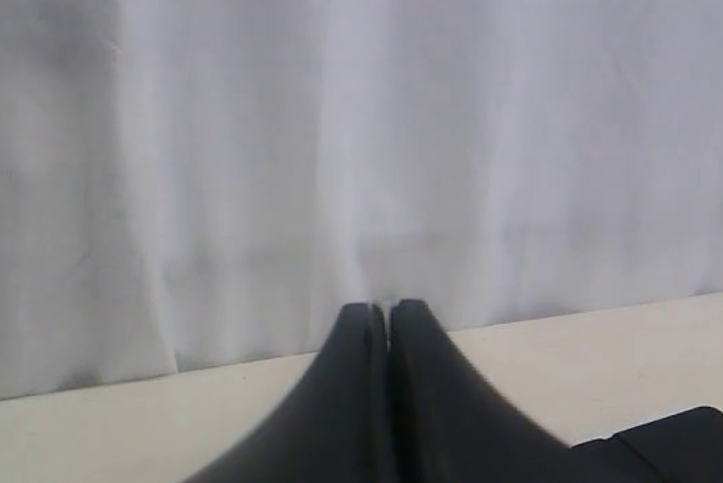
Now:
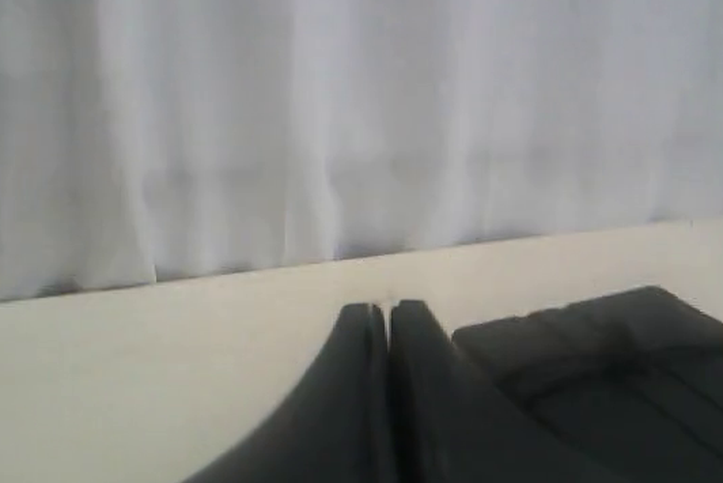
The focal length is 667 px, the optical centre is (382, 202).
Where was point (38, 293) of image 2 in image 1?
[56, 387]
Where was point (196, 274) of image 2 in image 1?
[219, 362]
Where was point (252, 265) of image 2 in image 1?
[276, 352]
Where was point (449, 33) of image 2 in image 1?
[485, 109]
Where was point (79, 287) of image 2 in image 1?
[99, 381]
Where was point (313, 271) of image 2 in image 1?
hidden
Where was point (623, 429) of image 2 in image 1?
out of view
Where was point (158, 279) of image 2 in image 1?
[180, 369]
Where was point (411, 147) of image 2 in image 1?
[443, 225]
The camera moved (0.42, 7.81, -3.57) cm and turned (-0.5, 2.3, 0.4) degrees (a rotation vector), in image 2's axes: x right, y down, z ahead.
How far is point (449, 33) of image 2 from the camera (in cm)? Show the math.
Match in image 1: (485, 109)
Lens distortion: small
Without the rotation = (485, 109) rotated by (0.5, -2.3, -0.4) degrees = (457, 103)
Parallax in y = 103 - 33 = 70 px
Pixels from centre = 103 - 202 = -99 px
Depth = (focal length * move down - pixels from centre * move ahead) / parallax = (667 * 7.81 - (-99) * (-3.57)) / 70 = (5209.27 - 353.43) / 70 = 4855.84 / 70 = 69.4 cm
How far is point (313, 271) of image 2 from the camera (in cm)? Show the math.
Match in image 1: hidden, so can't triangulate
Estimated depth: about 72.0 cm
